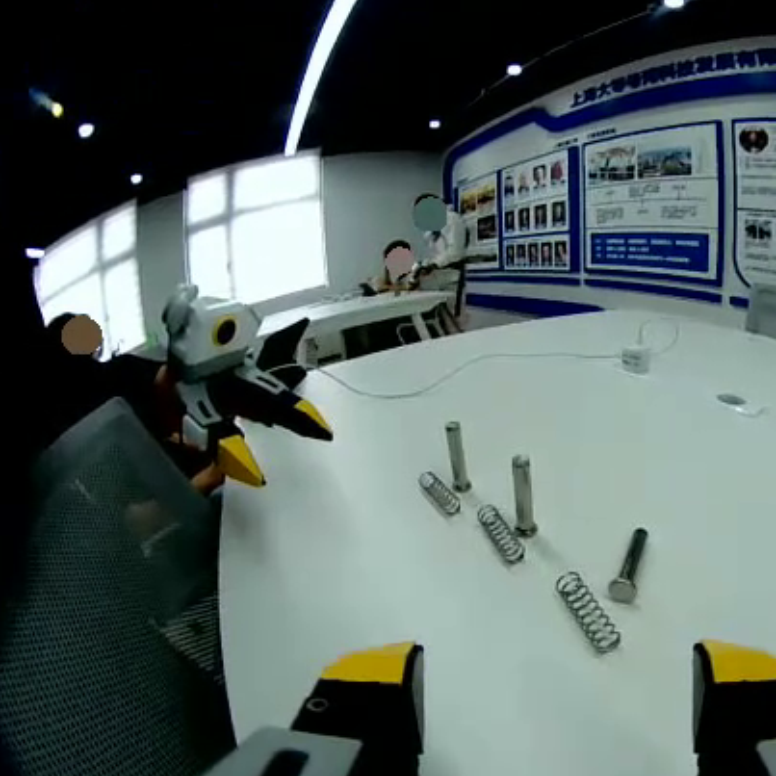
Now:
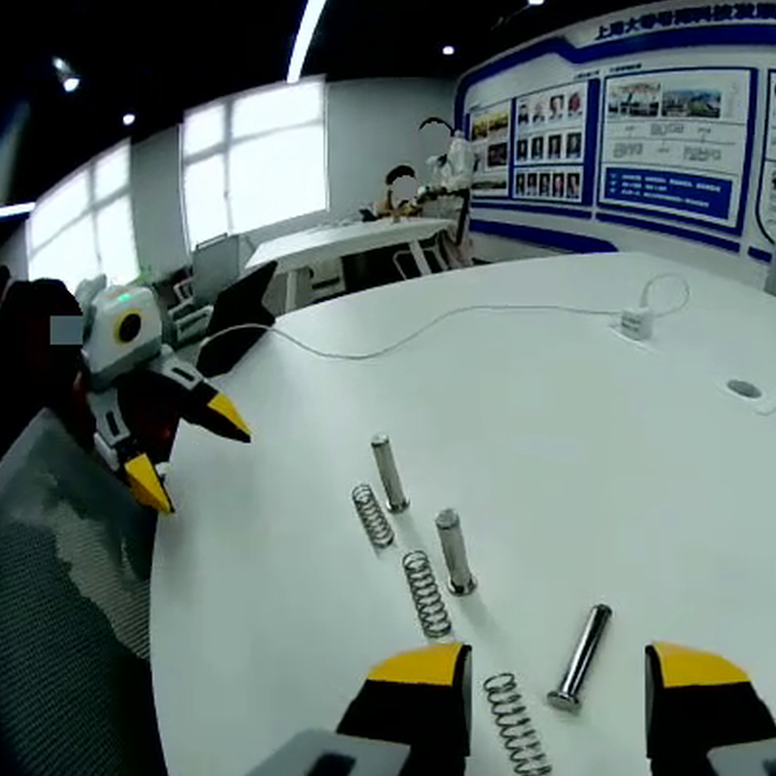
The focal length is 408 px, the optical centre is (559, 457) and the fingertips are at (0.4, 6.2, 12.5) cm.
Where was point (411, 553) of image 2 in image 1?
[484, 508]
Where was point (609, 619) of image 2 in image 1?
[647, 540]
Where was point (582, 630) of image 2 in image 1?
[627, 543]
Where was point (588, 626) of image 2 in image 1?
[631, 540]
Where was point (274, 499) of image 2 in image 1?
[344, 494]
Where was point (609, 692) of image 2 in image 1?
[654, 591]
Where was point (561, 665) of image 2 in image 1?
[614, 569]
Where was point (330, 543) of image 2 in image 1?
[399, 521]
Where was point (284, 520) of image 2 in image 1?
[353, 509]
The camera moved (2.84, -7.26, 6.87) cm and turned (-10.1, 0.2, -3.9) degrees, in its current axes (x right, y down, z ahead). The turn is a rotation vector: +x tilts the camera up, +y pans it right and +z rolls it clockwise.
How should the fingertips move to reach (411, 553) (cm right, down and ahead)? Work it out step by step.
Same point in image 1: (484, 508)
Lens distortion: small
Corrected for the turn = (484, 508) rotated by (10.1, -0.2, 3.9) degrees = (482, 431)
Disparity in y = 431 - 553 = -122 px
Pixels from centre = 431 - 457 = -26 px
Depth = (focal length × move down - pixels from centre × move ahead) / disparity = (408 × (-7.26) - (-26) × 6.87) / (-122) = (-2962.08 - (-178.62)) / (-122) = -2783.46 / (-122) = 22.8 cm
Right of the camera ≈ -8.9 cm
Down from the camera ≈ 5.8 cm
Offset = (right, down, depth) - fingertips = (-8.9, 5.8, 22.8) - (0.4, 6.2, 12.5) = (-9.3, -0.4, 10.3) cm
Between the fingers? no
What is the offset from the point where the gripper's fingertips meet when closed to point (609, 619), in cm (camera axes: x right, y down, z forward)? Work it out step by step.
Same point in image 1: (647, 540)
Lens distortion: small
Corrected for the turn = (647, 540) rotated by (10.1, -0.2, 3.9) degrees = (640, 473)
Disparity in y = 473 - 619 = -146 px
Pixels from centre = 473 - 457 = 16 px
Depth = (focal length × move down - pixels from centre × move ahead) / disparity = (408 × (-7.26) - 16 × 6.87) / (-146) = (-2962.08 - 109.92) / (-146) = -3072 / (-146) = 21.0 cm
Right of the camera ≈ 2.7 cm
Down from the camera ≈ 8.9 cm
Offset = (right, down, depth) - fingertips = (2.7, 8.9, 21.0) - (0.4, 6.2, 12.5) = (2.3, 2.7, 8.5) cm
Between the fingers? no
